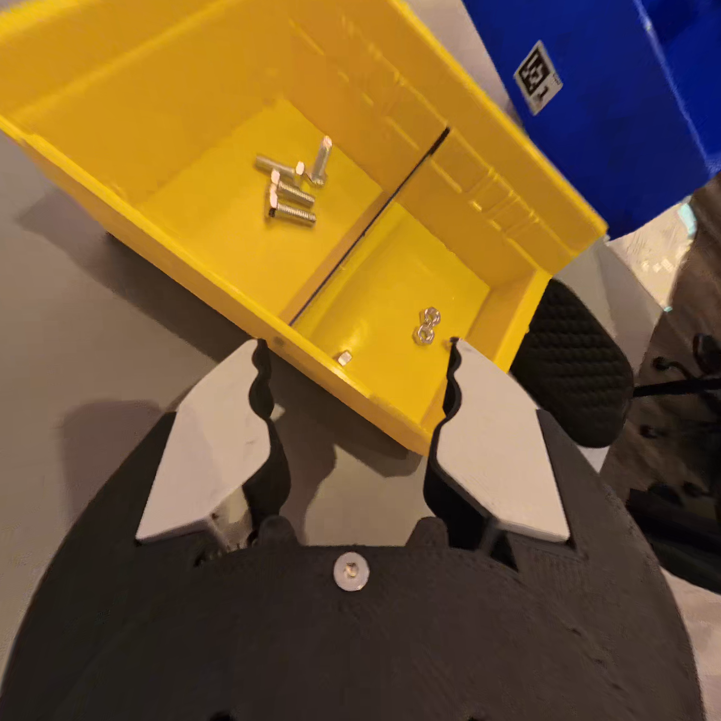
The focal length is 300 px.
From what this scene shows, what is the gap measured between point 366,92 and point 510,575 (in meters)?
0.296

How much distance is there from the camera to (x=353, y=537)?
0.223 metres

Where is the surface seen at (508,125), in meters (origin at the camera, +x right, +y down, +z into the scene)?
(0.099, -0.157, 0.203)

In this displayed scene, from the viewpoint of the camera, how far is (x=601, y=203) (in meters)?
0.253

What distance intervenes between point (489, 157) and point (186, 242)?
0.741 ft

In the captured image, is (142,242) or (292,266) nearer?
(142,242)

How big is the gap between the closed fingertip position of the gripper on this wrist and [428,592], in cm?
10.7

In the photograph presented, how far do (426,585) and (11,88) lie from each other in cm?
21.5

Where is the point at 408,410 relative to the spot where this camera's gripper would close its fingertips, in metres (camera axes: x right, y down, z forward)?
(0.040, 0.051, 0.109)

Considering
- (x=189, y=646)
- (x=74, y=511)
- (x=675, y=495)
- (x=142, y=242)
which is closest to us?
(x=189, y=646)

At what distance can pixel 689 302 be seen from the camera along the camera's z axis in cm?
180.2

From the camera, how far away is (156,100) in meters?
0.170

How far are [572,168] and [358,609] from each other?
1.117ft

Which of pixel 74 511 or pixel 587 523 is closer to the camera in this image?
pixel 587 523

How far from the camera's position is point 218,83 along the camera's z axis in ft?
0.652

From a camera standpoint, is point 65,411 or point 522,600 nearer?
point 522,600

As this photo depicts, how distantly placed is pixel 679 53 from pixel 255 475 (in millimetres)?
522

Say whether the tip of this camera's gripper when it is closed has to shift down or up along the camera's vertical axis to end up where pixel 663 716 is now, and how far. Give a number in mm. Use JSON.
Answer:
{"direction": "down", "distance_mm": 55}

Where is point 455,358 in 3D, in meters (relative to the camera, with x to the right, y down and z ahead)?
(0.036, -0.001, 0.114)

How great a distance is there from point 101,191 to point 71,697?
14.7cm

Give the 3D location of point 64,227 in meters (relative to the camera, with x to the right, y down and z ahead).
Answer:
(-0.186, -0.083, 0.190)

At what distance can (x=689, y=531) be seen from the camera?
0.540 m

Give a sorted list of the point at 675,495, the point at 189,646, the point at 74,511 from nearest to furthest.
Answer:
the point at 189,646 → the point at 74,511 → the point at 675,495

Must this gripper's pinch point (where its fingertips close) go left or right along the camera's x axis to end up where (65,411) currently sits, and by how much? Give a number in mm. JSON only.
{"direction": "left", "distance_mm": 171}

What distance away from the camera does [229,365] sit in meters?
0.106

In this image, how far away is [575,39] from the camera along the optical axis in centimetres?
21.1

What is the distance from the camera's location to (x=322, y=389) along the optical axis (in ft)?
0.762
